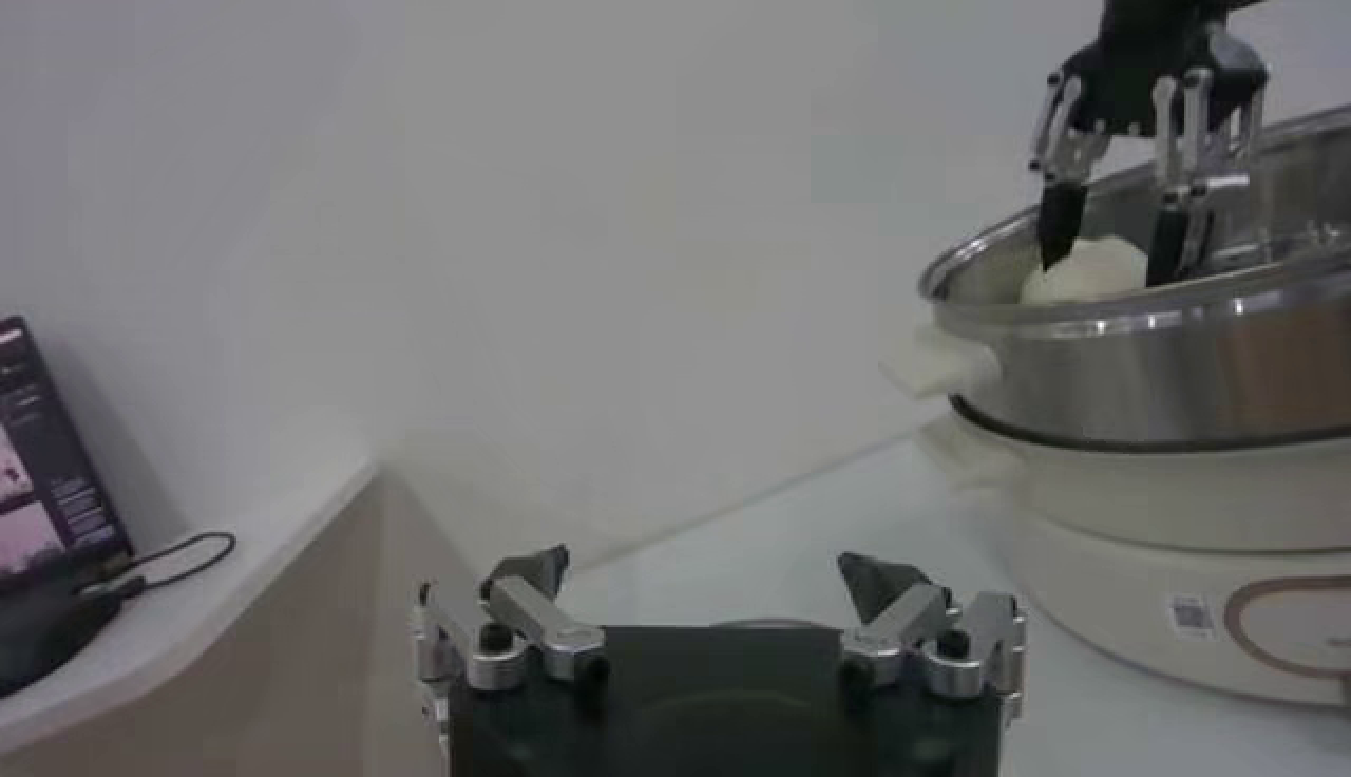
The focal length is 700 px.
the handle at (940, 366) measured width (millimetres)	61
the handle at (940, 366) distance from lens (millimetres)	373
